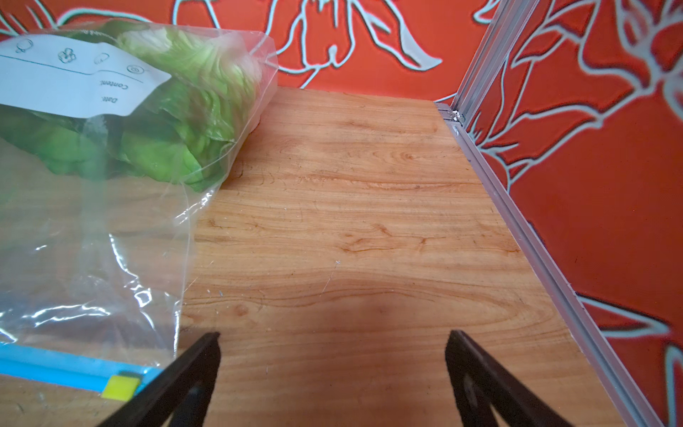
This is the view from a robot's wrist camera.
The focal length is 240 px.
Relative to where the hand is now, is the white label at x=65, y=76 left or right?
The white label at x=65, y=76? left.
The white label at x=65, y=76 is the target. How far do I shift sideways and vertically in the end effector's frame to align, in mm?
You'd move 188 mm to the left and 90 mm up.
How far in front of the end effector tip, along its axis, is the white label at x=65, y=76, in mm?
Roughly 121 mm.
